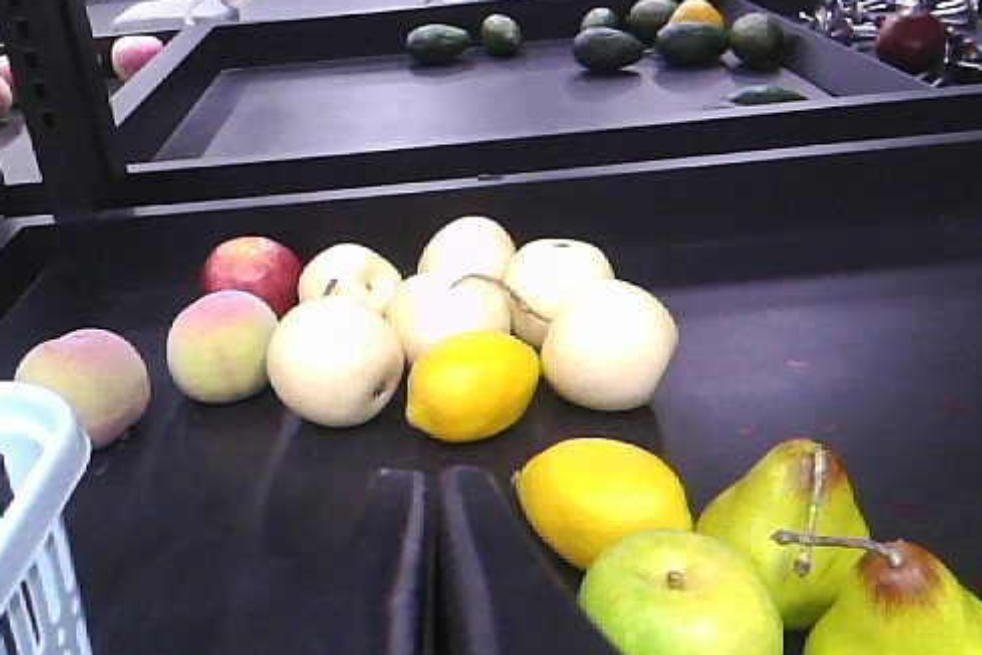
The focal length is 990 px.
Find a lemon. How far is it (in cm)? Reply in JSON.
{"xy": [472, 382], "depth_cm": 58.7}
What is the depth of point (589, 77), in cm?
136.5
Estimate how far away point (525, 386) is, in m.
0.606
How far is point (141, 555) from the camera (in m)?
0.548
